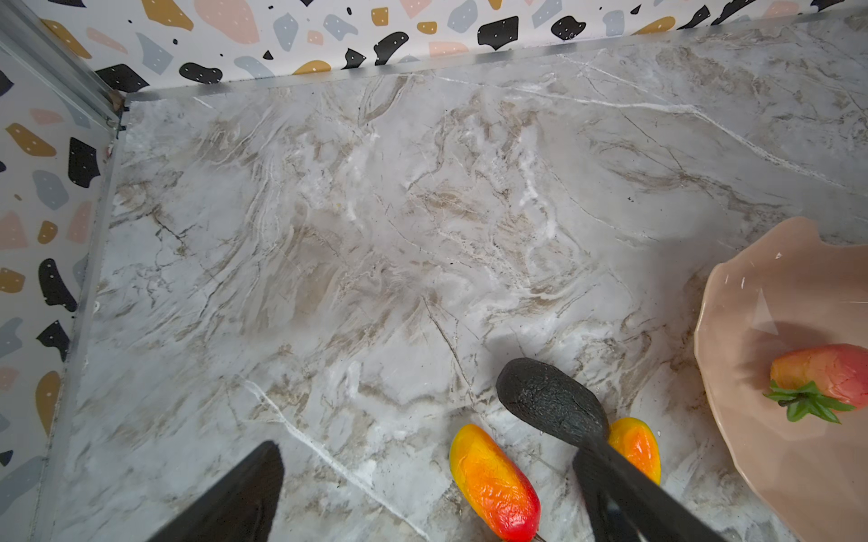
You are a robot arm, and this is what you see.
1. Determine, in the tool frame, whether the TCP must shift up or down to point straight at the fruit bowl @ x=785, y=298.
It's down in the gripper's frame.
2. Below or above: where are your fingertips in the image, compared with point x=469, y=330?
The fingertips appear below point x=469, y=330 in the image.
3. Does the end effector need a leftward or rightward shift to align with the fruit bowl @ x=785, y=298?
For the fruit bowl @ x=785, y=298, it's right.
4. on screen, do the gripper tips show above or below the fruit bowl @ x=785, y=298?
In the picture, the gripper tips are below the fruit bowl @ x=785, y=298.
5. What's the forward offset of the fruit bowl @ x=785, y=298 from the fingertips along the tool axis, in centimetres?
18.2 centimetres or so.
